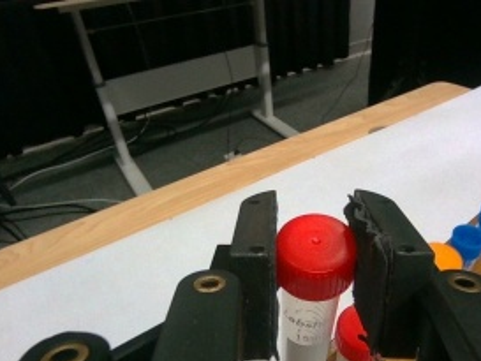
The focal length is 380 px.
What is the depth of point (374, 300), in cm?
8.3
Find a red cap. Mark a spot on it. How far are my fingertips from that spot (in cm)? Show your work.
Where the fingertips would meet: at (310, 237), depth ≈ 11.4 cm
Red cap: at (316, 245), depth ≈ 9.4 cm
Ahead = object depth − fingertip depth = 9.4 − 11.4 = -2.0 cm
Right of the fingertips ≈ 0.0 cm
Down from the fingertips ≈ 0.1 cm
Total distance = √(ahead² + right² + down²) = √((-2.0)² + 0.0² + 0.1²) = 2.0 cm
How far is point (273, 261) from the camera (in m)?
0.084
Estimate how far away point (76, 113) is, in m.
1.930
